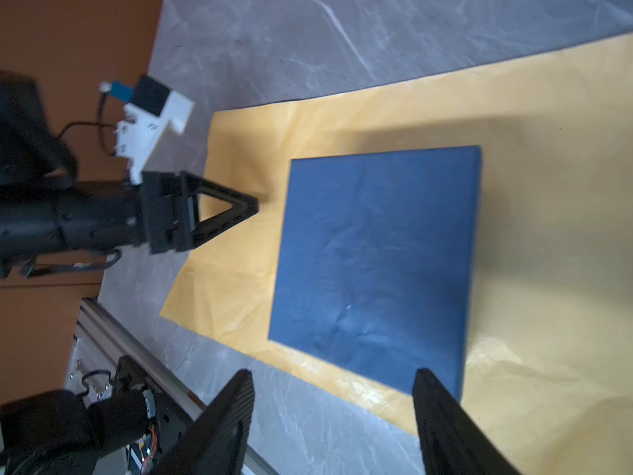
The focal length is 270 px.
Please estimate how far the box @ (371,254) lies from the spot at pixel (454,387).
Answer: Approximately 3.2 inches.
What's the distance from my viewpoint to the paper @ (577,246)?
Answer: Approximately 6.5 inches.
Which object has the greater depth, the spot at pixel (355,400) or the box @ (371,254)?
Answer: The spot at pixel (355,400).
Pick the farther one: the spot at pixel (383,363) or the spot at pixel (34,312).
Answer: The spot at pixel (34,312).
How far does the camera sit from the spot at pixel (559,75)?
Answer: Approximately 7.0 inches.
